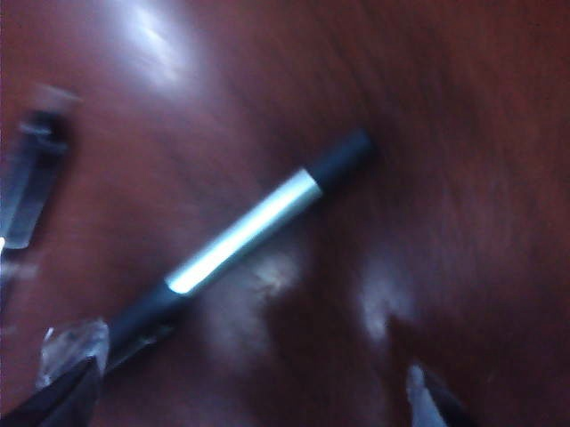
camera to the point at 389,314 distance pls -> about 0.129 m
Calculate the distance from the point at 83,135 to the point at 32,64. -> about 0.035 m
What is the depth value of the point at 32,64? -> about 0.150 m
Between the point at 529,402 and the point at 83,135, what's closest to the camera? -> the point at 529,402
